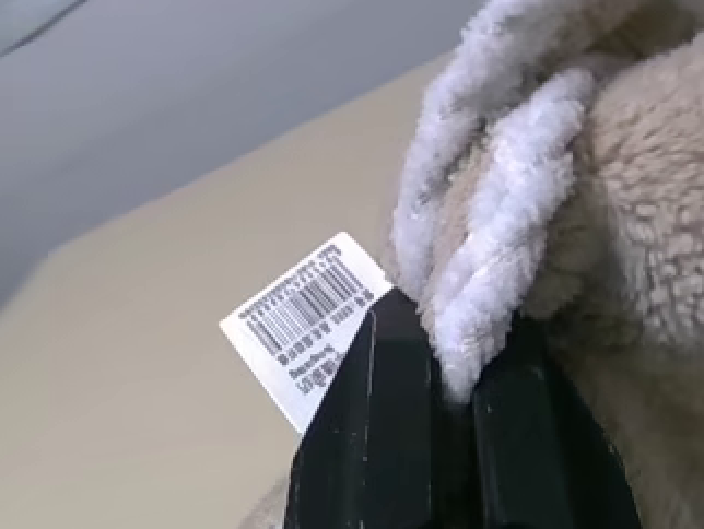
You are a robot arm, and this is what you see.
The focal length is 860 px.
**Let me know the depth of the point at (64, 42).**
I'd estimate 124.7 cm.

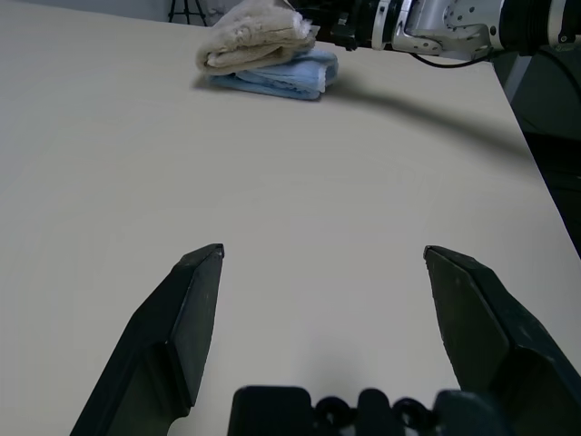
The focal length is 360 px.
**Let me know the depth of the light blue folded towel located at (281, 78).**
I'd estimate 44.6 cm.

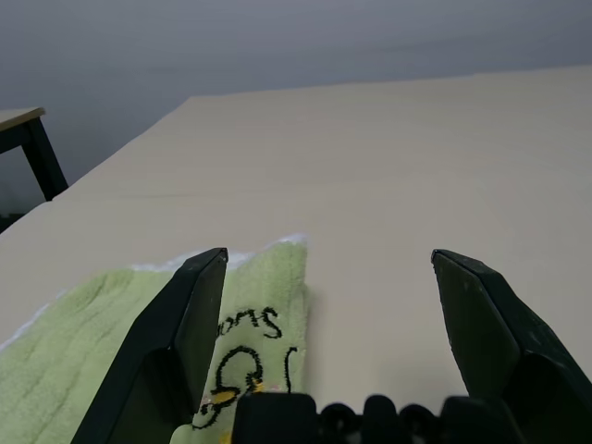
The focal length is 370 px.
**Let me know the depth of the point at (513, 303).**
I'd estimate 8.4 cm.

